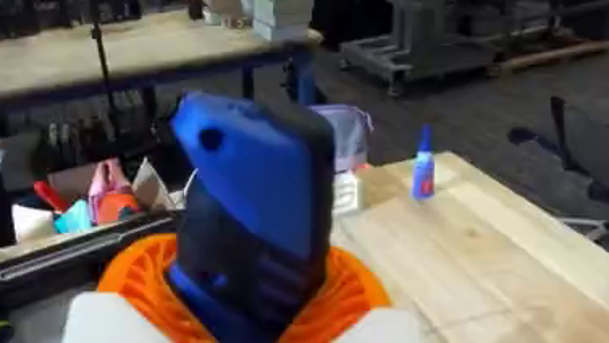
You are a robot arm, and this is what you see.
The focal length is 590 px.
Comparing the grey floor at (567,84) with the spot at pixel (236,60), the object at greater depth is the grey floor at (567,84).
The spot at pixel (20,141) lies at roughly 270 centimetres from the camera.
In terms of distance to the camera, between the spot at pixel (42,220) and the spot at pixel (454,18) the larger belongs to the spot at pixel (454,18).
Comparing the spot at pixel (503,84) and the spot at pixel (575,209), the more distant object is the spot at pixel (503,84).
The direct distance between the grey floor at (567,84) and the spot at pixel (236,60) works out to 251 centimetres.
The photo places the spot at pixel (403,5) at a depth of 388 centimetres.
